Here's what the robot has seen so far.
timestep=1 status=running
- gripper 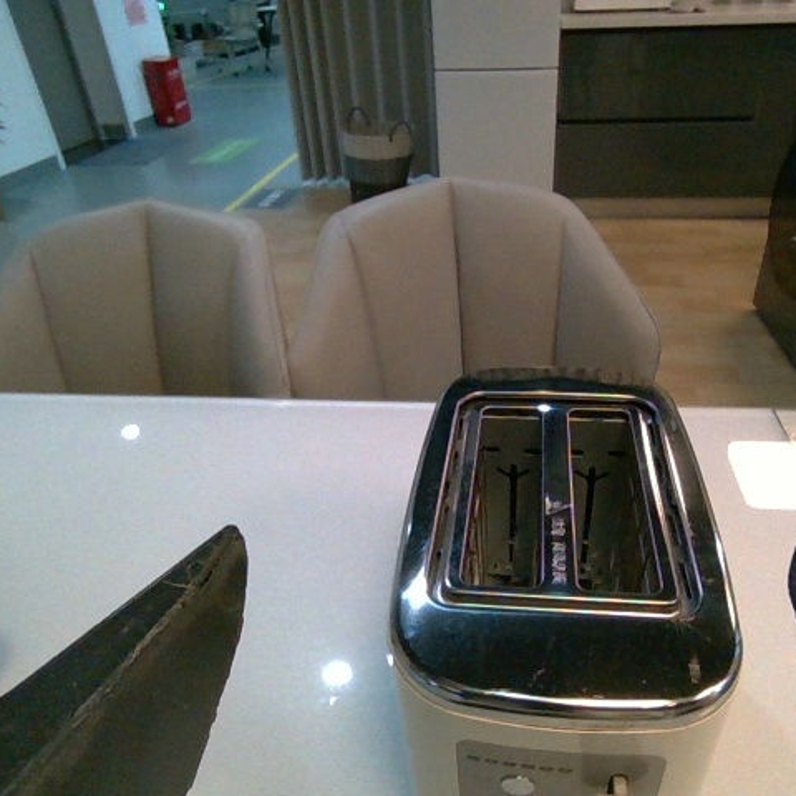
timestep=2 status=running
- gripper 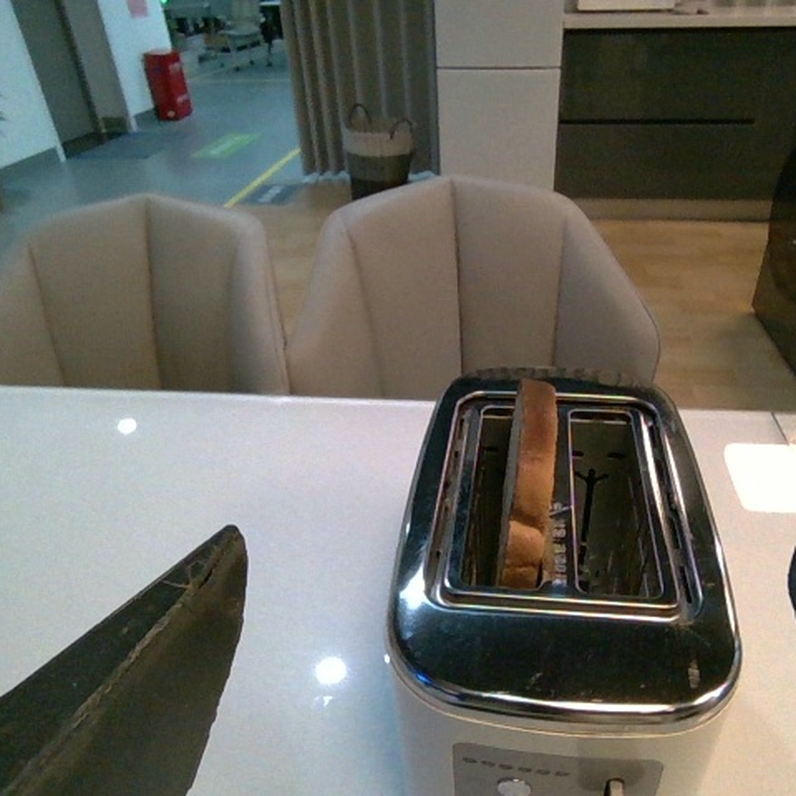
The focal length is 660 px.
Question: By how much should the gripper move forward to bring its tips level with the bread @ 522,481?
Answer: 17.3 centimetres

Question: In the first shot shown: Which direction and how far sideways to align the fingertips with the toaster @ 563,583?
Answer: Right by 3.6 centimetres

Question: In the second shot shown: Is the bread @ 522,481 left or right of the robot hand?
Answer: Right

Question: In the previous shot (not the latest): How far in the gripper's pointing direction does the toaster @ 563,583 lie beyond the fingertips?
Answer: 14.1 centimetres

